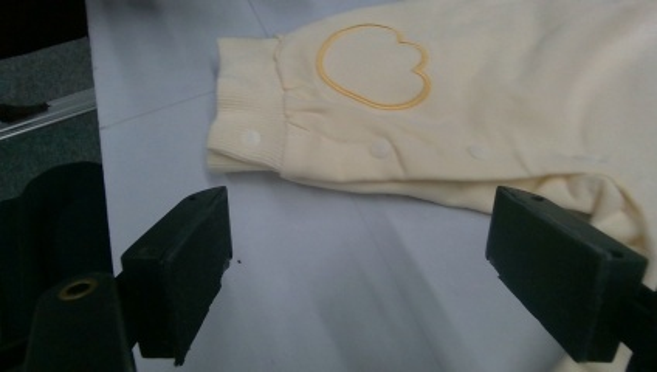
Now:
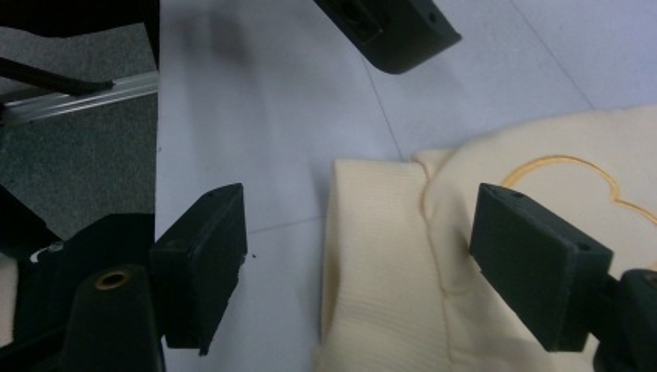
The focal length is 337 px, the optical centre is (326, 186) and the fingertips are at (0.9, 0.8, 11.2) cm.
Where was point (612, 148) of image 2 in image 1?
[402, 18]
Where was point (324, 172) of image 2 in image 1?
[214, 54]
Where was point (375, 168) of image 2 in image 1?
[245, 43]
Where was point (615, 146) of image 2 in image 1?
[404, 17]
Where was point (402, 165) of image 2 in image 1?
[264, 40]
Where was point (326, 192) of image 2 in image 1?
[218, 72]
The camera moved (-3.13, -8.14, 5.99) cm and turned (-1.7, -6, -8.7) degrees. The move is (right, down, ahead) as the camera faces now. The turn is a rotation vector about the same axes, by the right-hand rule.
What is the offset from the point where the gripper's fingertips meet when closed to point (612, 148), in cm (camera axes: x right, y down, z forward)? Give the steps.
Same point in image 1: (402, 18)
Lens distortion: small
Corrected for the turn = (402, 18) rotated by (1.7, 6, 8.7) degrees = (468, 16)
Parallax in x = 468 - 612 = -144 px
Pixels from centre = 468 - 326 = 142 px
Depth = (focal length * move right - pixels from centre * move ahead) / parallax = (337 * (-3.13) - 142 * 5.99) / (-144) = (-1054.81 - 850.58) / (-144) = -1905.39 / (-144) = 13.2 cm
Right of the camera = (x - centre x) * depth / focal length = (612 - 326) * 13.2 / 337 = 11.2 cm
Down from the camera = (y - centre y) * depth / focal length = (148 - 186) * 13.2 / 337 = -1.5 cm
From the fingertips = (right, down, depth) - fingertips = (11.2, -1.5, 13.2) - (0.9, 0.8, 11.2) = (10.3, -2.3, 2.0) cm
Would closing now pinch that exact spot? no
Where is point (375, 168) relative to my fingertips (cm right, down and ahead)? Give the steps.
Same point in image 1: (245, 43)
Lens distortion: small
Corrected for the turn = (245, 43) rotated by (1.7, 6, 8.7) degrees = (304, 26)
Parallax in y = 26 - 168 = -142 px
Pixels from centre = 26 - 186 = -160 px
Depth = (focal length * move down - pixels from centre * move ahead) / parallax = (337 * (-8.14) - (-160) * 5.99) / (-142) = (-2743.18 - (-958.4)) / (-142) = -1784.78 / (-142) = 12.6 cm
Right of the camera = (x - centre x) * depth / focal length = (375 - 326) * 12.6 / 337 = 1.8 cm
Down from the camera = (y - centre y) * depth / focal length = (168 - 186) * 12.6 / 337 = -0.7 cm
From the fingertips = (right, down, depth) - fingertips = (1.8, -0.7, 12.6) - (0.9, 0.8, 11.2) = (0.9, -1.5, 1.4) cm
Would closing now pinch that exact spot? no
